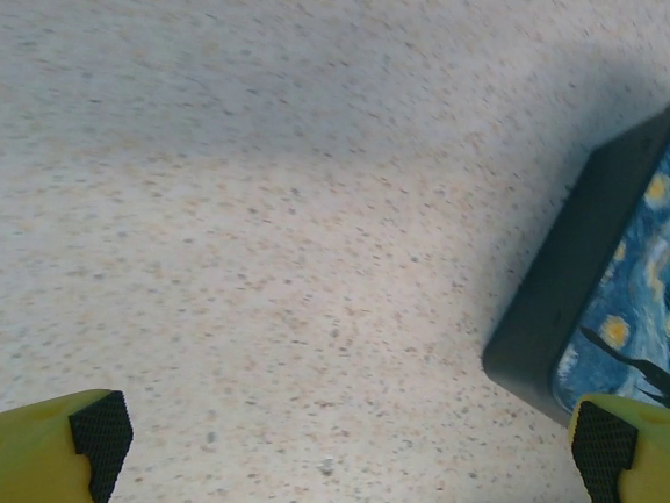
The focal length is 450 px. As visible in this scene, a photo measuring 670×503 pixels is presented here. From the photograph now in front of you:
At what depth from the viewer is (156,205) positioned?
10.02 inches

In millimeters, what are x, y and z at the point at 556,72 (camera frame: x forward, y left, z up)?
(291, -145, 117)

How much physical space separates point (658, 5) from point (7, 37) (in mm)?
419

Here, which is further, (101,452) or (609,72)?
(609,72)

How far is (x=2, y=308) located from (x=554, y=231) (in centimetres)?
31.2

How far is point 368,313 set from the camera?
0.844 feet

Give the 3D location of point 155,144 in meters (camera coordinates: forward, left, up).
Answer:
(0.259, 0.103, 0.061)

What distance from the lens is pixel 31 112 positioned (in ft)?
0.837

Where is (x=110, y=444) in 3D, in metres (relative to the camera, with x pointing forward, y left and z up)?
(0.089, 0.044, -0.038)

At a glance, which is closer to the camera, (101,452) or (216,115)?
(101,452)

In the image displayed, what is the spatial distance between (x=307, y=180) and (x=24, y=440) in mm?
210

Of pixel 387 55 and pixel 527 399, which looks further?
pixel 387 55

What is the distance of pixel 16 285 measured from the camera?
0.242 meters

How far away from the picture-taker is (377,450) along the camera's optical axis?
24.7cm

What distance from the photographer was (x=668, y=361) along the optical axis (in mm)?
191

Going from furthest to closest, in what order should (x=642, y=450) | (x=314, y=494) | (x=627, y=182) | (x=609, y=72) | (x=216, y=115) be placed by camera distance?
(x=609, y=72), (x=216, y=115), (x=314, y=494), (x=627, y=182), (x=642, y=450)

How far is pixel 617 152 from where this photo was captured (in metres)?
0.249

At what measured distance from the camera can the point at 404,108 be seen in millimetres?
277

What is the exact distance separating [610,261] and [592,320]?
0.027 meters

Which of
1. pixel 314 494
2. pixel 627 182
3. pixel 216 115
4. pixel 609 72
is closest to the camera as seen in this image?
pixel 627 182

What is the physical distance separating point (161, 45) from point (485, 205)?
21.7 cm

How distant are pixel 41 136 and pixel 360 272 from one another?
196 mm

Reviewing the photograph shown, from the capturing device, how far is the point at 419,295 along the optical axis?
0.262 meters
